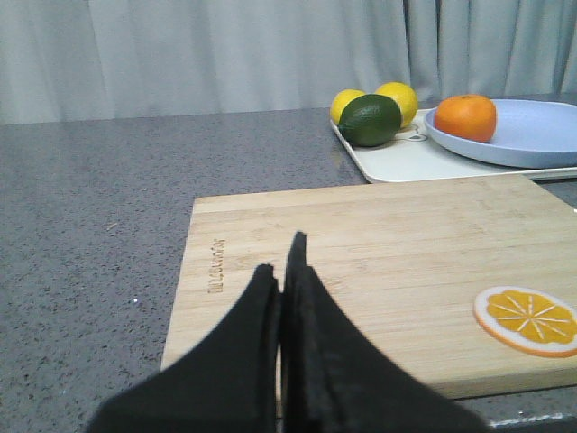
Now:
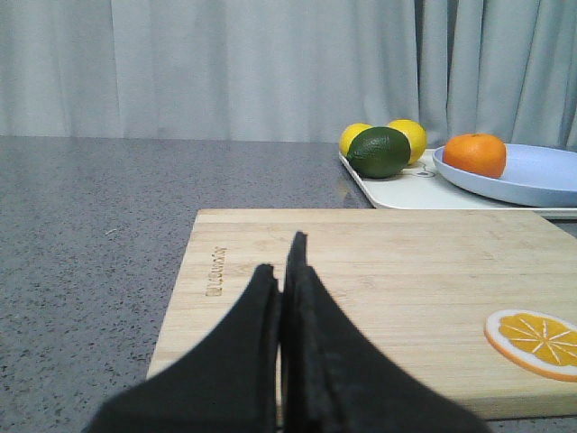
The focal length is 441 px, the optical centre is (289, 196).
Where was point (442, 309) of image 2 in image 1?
[433, 290]
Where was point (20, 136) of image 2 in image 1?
[10, 124]
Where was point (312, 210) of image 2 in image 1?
[306, 190]
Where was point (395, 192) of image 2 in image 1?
[387, 163]
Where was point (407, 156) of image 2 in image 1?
[398, 122]
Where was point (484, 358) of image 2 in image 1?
[472, 339]
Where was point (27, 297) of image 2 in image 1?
[39, 302]
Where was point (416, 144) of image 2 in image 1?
[406, 108]
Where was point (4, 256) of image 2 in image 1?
[11, 261]
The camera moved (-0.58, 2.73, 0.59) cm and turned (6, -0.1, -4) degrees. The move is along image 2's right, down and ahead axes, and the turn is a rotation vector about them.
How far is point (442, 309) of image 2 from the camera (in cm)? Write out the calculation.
Same point in image 1: (433, 290)
Lens distortion: small
With the camera's turn undone = (433, 290) rotated by (-6, 0.1, 4) degrees = (429, 350)
Parallax in y = 350 - 309 = 41 px
Pixels from centre = 350 - 196 = 154 px
Depth = (focal length * move down - pixels from centre * move ahead) / parallax = (441 * 2.73 - 154 * 0.59) / 41 = (1203.93 - 90.86) / 41 = 1113.07 / 41 = 27.1 cm
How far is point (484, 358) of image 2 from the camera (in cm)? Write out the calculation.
Same point in image 1: (472, 339)
Lens distortion: small
With the camera's turn undone = (472, 339) rotated by (-6, 0.1, 4) degrees = (468, 405)
Parallax in y = 405 - 358 = 47 px
Pixels from centre = 405 - 196 = 209 px
Depth = (focal length * move down - pixels from centre * move ahead) / parallax = (441 * 2.73 - 209 * 0.59) / 47 = (1203.93 - 123.31) / 47 = 1080.62 / 47 = 23.0 cm
